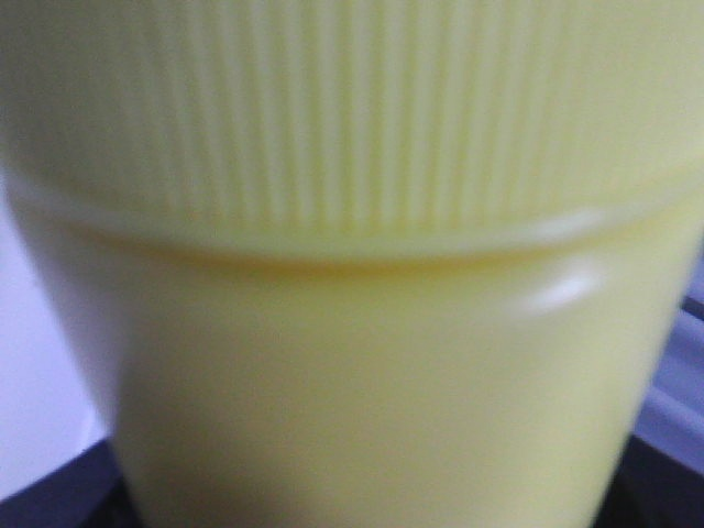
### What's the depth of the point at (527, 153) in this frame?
83 millimetres

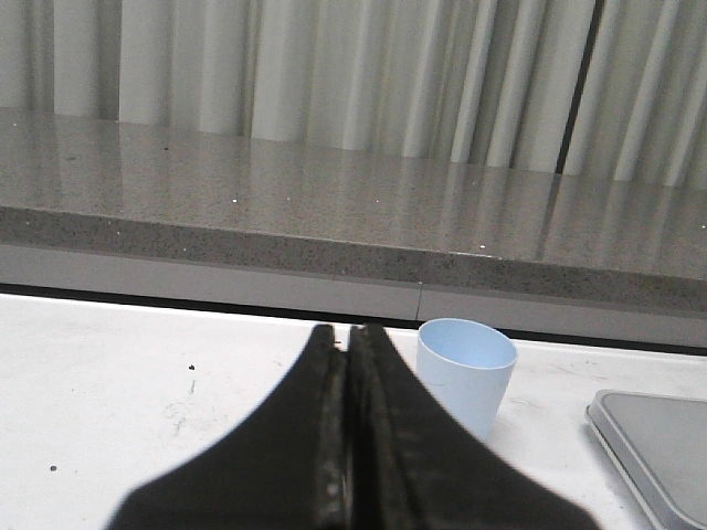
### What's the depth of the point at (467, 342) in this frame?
451 millimetres

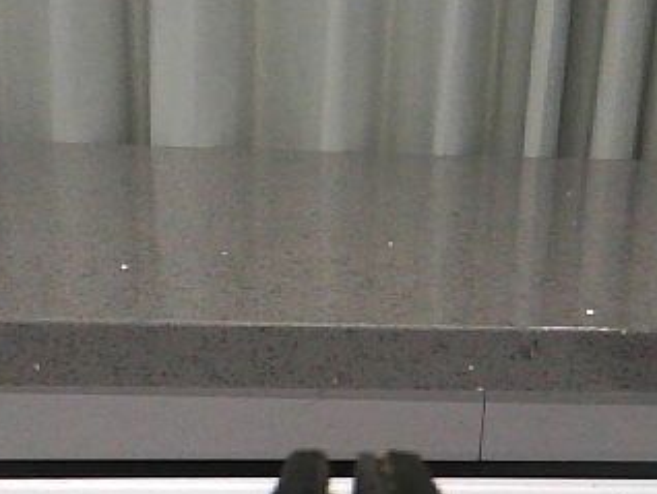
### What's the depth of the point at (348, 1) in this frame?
1125 millimetres

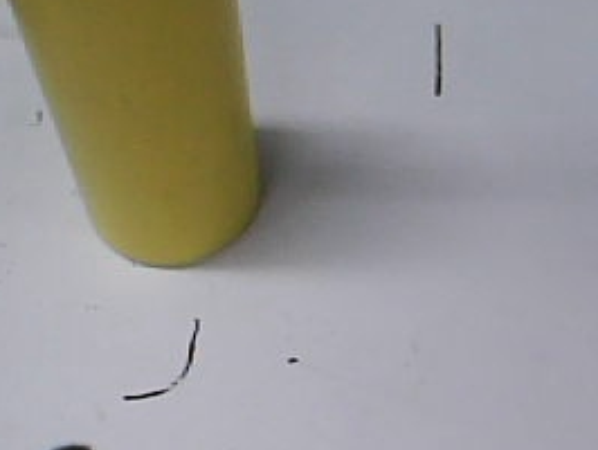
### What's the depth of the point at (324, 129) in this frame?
430 millimetres

